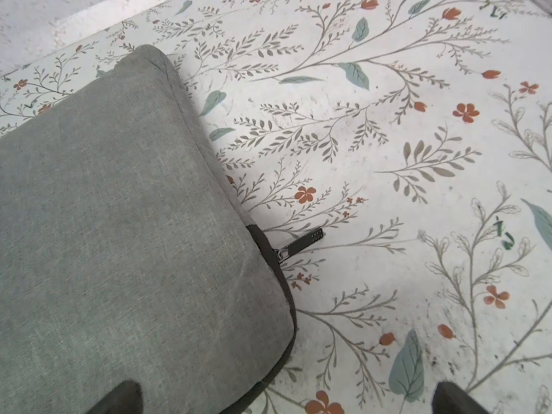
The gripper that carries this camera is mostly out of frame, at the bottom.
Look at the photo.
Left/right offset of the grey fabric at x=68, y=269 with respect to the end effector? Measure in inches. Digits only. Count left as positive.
+5.6
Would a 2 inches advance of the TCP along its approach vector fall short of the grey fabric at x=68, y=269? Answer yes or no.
Yes
